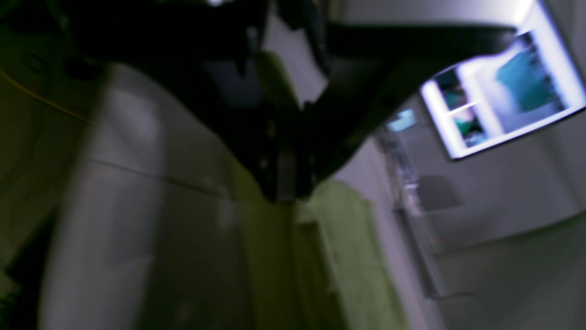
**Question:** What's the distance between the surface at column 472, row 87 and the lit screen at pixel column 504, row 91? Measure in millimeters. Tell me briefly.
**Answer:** Close to 80 millimeters.

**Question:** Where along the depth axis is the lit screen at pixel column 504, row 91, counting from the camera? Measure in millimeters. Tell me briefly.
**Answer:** Depth: 695 millimeters.

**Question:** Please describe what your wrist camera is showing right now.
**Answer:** It's a dim, blurry view past a dark gripper, with olive-green material below it, grey surfaces around it and a bright screen off to one side.

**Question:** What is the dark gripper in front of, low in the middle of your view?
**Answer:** The dark gripper is in front of some olive-green, cloth-like material.

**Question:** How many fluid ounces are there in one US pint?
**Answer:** 16 fluid ounces

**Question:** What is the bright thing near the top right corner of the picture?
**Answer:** A lit screen

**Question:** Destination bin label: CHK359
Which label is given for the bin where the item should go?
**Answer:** The item should go in the bin labelled CHK359.

